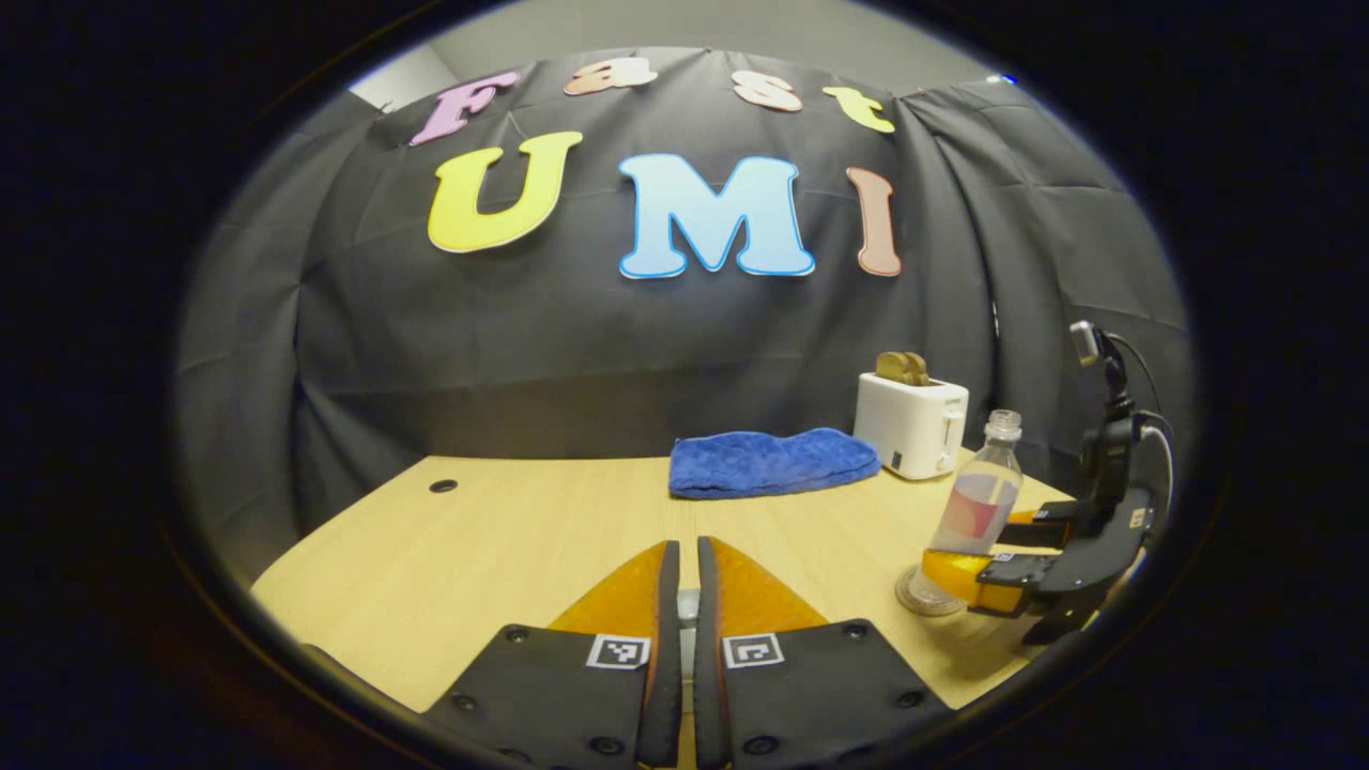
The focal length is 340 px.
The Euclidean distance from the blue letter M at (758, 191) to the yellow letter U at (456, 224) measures 0.62 m.
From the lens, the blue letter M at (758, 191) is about 0.56 m away.
